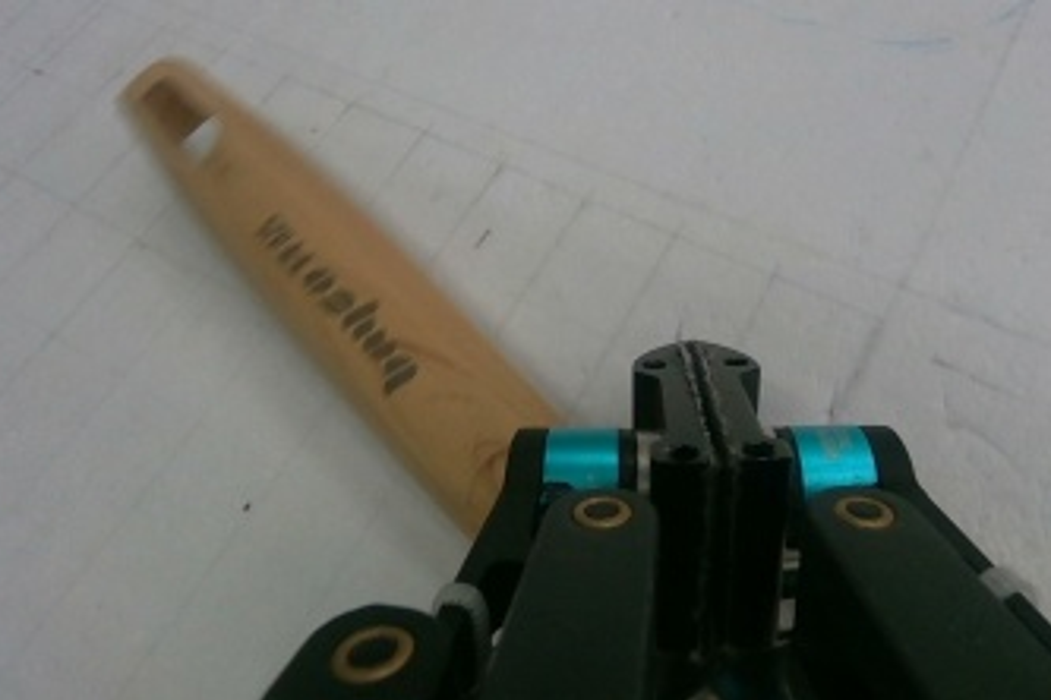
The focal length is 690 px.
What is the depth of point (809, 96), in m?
0.138
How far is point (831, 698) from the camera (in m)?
0.065
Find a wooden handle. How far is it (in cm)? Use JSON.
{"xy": [443, 398], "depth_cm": 9.7}
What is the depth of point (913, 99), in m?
0.136
